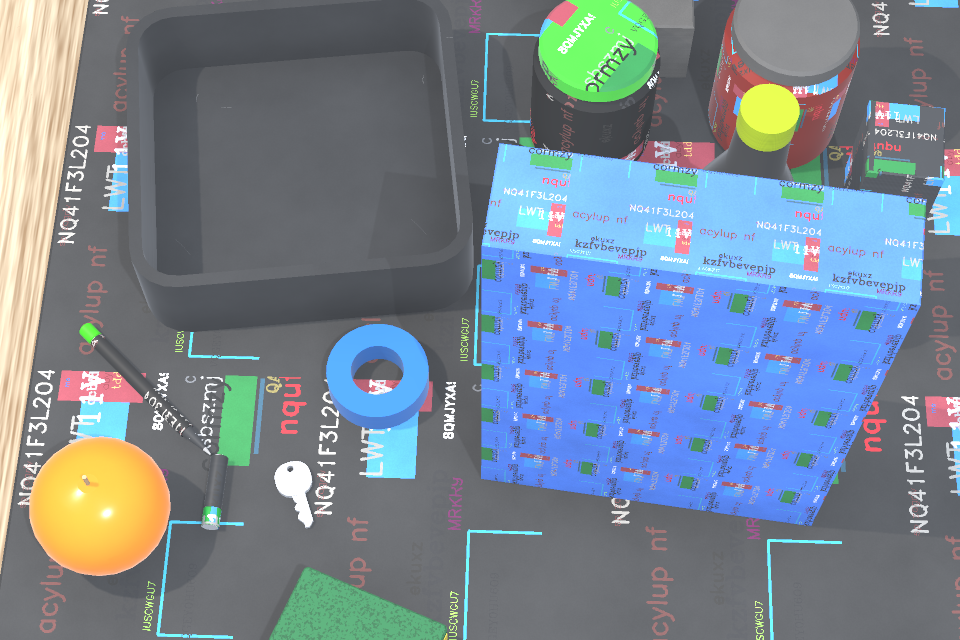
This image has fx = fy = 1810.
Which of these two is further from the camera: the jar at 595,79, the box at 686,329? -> the jar
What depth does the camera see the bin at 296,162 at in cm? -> 116.6 cm
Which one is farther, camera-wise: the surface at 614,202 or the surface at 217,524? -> the surface at 217,524
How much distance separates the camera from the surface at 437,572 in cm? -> 105.0 cm
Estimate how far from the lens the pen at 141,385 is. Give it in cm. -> 109.1 cm
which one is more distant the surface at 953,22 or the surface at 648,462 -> the surface at 953,22
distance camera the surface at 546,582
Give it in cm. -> 104.7 cm
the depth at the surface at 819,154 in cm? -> 116.5 cm
